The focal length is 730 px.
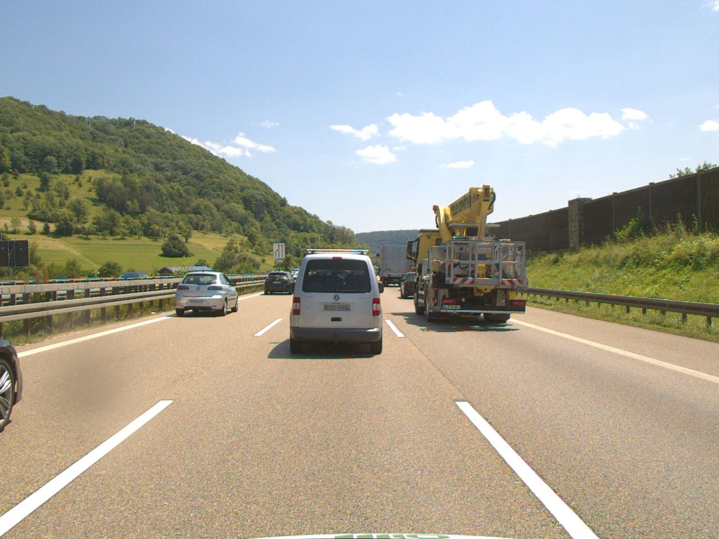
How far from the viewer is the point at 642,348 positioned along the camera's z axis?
14.6m

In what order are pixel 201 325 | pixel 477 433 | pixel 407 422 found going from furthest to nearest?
pixel 201 325 > pixel 407 422 > pixel 477 433

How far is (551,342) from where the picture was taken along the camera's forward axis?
15.6m

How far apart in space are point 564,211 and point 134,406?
4689cm

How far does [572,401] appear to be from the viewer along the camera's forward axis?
870 centimetres

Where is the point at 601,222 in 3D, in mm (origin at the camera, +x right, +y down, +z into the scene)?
(14836, -2737, 44590)

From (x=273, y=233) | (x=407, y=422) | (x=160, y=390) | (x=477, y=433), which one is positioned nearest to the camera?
(x=477, y=433)

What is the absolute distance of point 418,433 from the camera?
6.79 metres

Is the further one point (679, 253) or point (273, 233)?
point (273, 233)

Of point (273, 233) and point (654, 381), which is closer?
point (654, 381)

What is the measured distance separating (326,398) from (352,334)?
4.01 m

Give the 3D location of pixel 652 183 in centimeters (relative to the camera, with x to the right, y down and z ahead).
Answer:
(1508, -424, 3746)

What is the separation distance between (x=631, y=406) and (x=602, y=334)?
382 inches

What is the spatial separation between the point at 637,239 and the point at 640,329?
18.7 meters

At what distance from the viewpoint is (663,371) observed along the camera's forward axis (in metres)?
11.2

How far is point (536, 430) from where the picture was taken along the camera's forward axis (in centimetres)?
704

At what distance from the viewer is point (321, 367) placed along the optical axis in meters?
11.4

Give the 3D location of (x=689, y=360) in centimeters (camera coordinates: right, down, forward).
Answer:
(576, 151, 1274)

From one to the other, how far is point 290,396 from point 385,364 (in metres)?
3.25

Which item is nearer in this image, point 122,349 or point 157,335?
point 122,349

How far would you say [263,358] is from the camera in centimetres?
1265

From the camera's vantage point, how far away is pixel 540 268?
164ft

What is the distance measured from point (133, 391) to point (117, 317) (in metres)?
14.9
